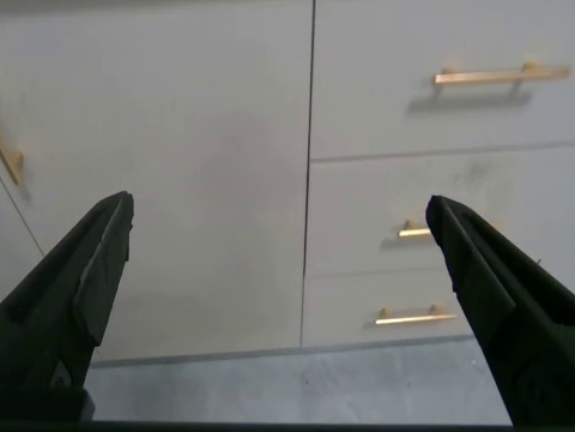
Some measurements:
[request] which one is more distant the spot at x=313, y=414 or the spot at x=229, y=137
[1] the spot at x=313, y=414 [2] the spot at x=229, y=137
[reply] 1
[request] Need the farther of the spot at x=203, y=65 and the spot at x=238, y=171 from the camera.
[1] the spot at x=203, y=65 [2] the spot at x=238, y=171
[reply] 2
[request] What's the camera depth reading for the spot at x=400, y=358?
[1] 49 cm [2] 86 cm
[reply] 2
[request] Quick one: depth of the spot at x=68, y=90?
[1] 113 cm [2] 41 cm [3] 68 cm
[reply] 2
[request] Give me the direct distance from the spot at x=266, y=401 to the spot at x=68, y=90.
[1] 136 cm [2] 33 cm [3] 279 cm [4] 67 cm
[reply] 4
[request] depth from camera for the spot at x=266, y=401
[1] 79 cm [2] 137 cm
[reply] 1
